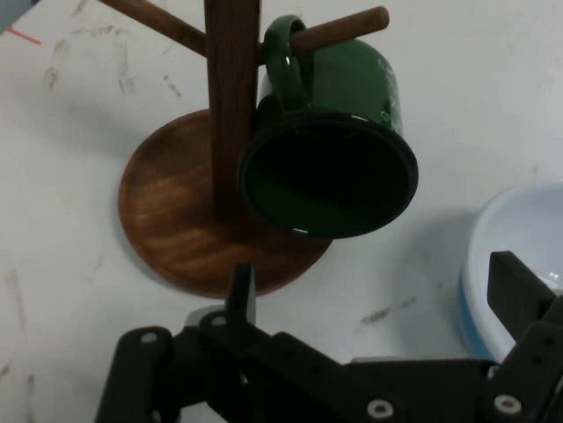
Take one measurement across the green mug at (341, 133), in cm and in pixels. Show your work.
Physical span ≈ 8.1 cm
Edge pixels: (255, 116), (408, 147)
Apparent span = √((408 - 255)² + (147 - 116)²) = 156 px
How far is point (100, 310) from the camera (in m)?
0.315
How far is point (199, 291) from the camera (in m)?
0.321
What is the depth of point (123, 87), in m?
0.405
